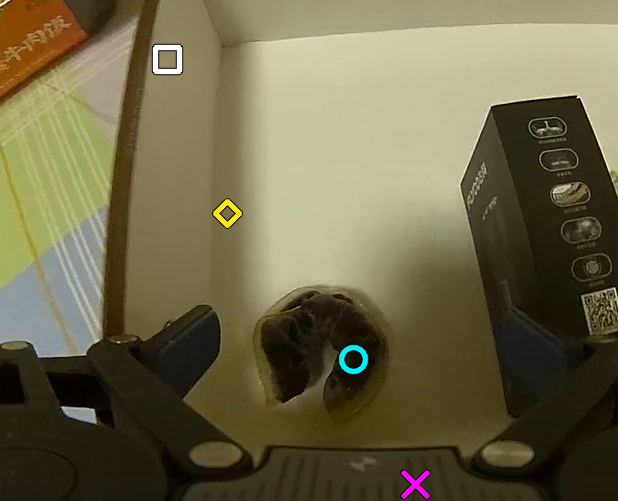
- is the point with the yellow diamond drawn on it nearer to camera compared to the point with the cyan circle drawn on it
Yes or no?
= No
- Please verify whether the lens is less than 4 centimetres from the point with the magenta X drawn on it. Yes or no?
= No
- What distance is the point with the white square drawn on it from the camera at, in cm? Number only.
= 20.0
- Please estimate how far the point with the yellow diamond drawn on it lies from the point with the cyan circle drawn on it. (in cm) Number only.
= 10.7
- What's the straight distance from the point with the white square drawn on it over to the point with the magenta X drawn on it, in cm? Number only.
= 19.6
